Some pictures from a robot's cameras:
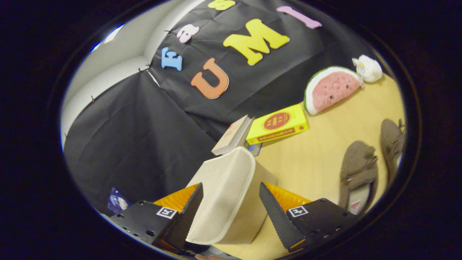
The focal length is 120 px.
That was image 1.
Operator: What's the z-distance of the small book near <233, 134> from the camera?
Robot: Around 21.7 inches.
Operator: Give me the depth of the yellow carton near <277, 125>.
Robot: Around 18.0 inches.
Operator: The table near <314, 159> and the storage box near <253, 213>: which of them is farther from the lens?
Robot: The table.
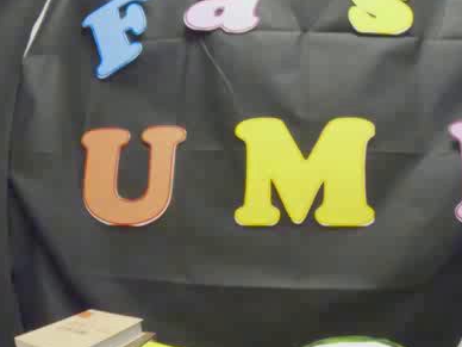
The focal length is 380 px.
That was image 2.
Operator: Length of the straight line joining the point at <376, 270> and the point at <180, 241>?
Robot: Around 20.5 inches.
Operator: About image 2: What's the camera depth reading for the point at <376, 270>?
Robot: Around 34.4 inches.
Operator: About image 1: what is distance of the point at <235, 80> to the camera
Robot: Around 29.4 inches.
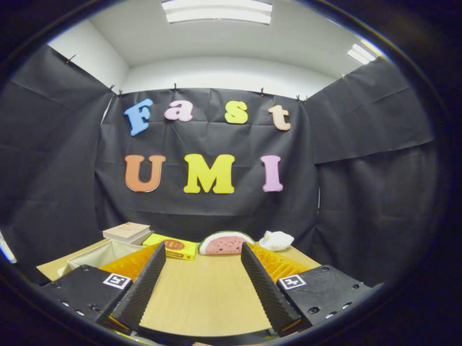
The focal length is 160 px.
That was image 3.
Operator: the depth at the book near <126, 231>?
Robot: Around 24.0 inches.
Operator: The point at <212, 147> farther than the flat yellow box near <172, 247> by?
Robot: Around 19.2 inches.
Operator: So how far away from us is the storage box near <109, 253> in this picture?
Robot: Around 14.2 inches.
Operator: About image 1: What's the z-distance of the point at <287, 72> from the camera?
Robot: Around 22.8 inches.
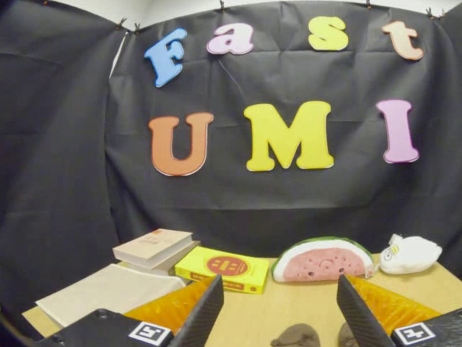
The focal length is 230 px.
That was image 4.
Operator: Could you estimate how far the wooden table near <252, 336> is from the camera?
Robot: Around 14.9 inches.
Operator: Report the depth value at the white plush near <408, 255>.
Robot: Around 18.6 inches.
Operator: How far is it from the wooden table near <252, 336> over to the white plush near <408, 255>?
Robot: Around 19.2 inches.
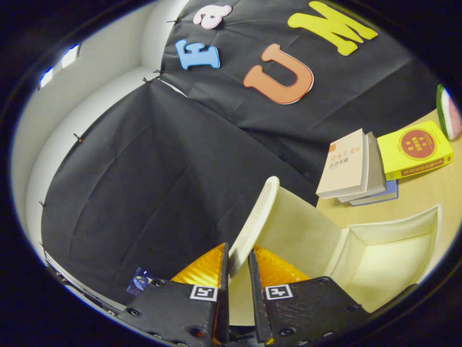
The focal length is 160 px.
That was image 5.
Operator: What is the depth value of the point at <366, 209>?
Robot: Around 12.7 inches.
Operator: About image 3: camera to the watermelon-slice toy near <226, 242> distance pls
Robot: Around 28.4 inches.
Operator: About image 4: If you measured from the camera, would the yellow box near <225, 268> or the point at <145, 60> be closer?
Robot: The yellow box near <225, 268>.
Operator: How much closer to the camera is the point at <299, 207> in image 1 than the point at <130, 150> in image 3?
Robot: 38.9 inches.
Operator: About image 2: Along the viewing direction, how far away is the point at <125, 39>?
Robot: Around 47.8 inches.
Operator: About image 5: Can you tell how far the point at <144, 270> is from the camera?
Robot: Around 24.6 inches.
